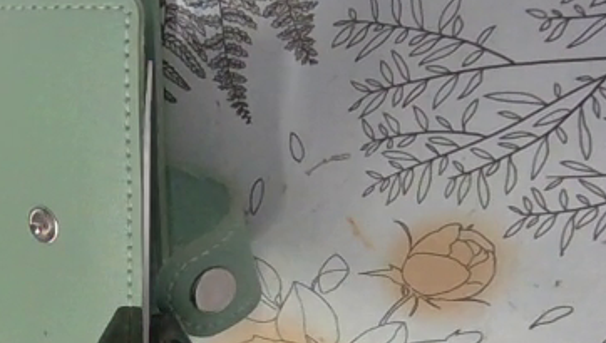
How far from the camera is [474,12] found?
143 mm

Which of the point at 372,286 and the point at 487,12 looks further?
the point at 372,286

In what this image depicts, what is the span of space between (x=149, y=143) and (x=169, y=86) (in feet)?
0.075

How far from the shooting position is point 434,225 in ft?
0.511

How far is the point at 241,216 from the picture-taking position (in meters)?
0.163

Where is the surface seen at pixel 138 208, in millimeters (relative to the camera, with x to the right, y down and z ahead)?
(-35, 8, 150)

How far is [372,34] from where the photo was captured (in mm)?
150

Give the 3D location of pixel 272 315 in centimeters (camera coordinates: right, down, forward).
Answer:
(-0.8, 3.5, 17.4)

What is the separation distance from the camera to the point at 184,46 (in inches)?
6.41

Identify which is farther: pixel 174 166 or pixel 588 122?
pixel 174 166

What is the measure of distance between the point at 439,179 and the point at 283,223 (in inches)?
1.39

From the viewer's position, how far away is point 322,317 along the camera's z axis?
0.557ft

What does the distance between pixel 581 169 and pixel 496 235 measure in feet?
0.064

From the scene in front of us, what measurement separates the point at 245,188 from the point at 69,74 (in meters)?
0.047

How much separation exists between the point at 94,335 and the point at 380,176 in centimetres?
7.4

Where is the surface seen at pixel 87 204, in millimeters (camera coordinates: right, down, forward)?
(-48, 7, 156)

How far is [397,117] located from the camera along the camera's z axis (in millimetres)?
153

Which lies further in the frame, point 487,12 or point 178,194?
point 178,194

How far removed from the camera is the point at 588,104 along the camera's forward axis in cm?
14.1

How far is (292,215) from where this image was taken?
16.5 centimetres
